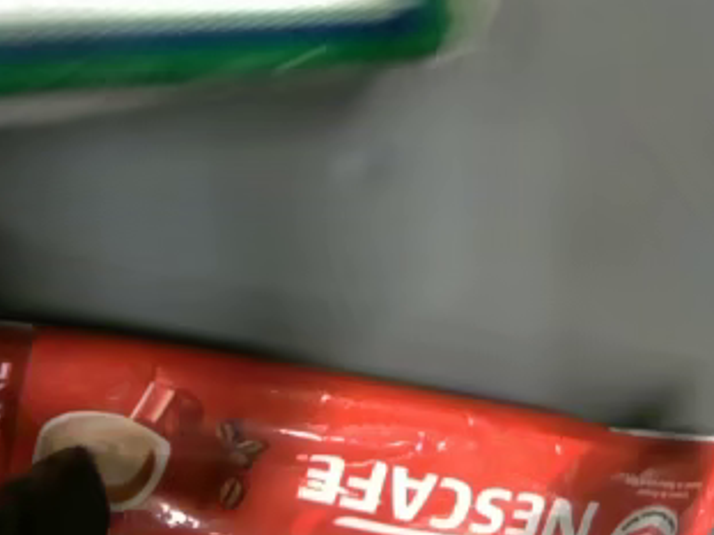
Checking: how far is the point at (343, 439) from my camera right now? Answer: 11.0 cm
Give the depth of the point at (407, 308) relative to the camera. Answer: 11.0 cm
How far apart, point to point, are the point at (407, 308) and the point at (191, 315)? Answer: 3.0 cm
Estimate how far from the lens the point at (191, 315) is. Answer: 10.4 cm
